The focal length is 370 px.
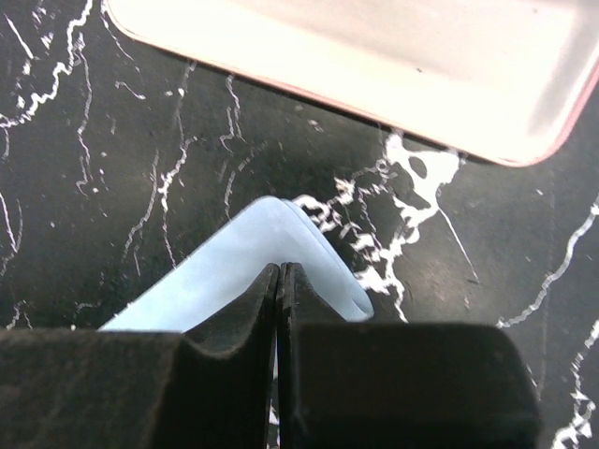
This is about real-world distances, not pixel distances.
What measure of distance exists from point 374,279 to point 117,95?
0.130 meters

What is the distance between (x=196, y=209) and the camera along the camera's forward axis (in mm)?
156

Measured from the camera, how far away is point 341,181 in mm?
144

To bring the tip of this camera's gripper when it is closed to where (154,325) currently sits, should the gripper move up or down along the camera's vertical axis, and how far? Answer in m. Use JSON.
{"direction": "down", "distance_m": 0.028}

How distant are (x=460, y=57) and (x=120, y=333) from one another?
13.5 centimetres

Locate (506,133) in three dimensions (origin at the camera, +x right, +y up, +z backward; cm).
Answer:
(7.1, 3.3, -12.6)

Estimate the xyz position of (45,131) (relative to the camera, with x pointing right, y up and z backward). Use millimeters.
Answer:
(-111, 42, -159)

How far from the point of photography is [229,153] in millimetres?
148

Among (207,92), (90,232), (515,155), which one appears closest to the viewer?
(515,155)

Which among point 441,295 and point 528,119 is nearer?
point 528,119

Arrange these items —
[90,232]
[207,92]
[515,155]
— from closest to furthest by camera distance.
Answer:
[515,155], [207,92], [90,232]

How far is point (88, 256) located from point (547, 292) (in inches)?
7.73

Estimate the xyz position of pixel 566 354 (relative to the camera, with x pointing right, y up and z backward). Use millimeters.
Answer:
(106, -50, -145)

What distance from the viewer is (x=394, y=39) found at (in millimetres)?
128

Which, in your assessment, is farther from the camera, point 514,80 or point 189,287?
point 189,287

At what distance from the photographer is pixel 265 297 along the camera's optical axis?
0.332 ft

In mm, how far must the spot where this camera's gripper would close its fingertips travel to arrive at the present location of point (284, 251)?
8

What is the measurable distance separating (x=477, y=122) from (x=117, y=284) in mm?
166

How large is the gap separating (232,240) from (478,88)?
0.109 meters

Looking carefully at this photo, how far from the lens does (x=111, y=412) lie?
29 millimetres

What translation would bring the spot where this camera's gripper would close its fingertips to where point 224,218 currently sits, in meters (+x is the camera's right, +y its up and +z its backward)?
(-0.024, 0.021, -0.005)

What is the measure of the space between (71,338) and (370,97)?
0.401 ft

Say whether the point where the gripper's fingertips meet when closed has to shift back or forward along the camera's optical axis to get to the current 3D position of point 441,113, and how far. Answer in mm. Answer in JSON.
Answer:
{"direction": "back", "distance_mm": 20}

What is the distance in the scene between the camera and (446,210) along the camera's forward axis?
14.0 cm

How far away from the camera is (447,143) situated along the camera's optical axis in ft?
0.410

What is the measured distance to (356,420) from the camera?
2.9 cm

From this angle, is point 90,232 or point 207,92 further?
point 90,232
